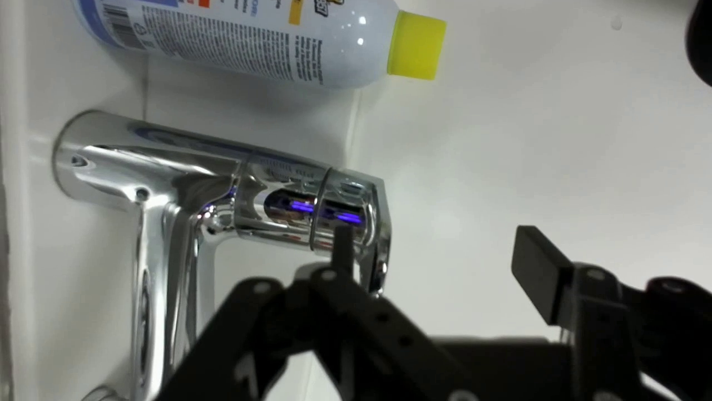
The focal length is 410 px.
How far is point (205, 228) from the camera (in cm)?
22.6
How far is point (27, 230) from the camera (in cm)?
23.0
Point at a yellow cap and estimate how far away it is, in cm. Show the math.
Pixel: (419, 31)
Opposite edges: (391, 41), (440, 52)
Span in pixels = √((440 - 391)² + (52 - 41)²) = 50 px
True span ≈ 2.8 cm
Depth = focal length · true span / span in pixels = 410 · 2.8 / 50 = 23.0 cm
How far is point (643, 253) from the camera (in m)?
0.296
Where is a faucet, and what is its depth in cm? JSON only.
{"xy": [206, 190], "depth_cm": 22.8}
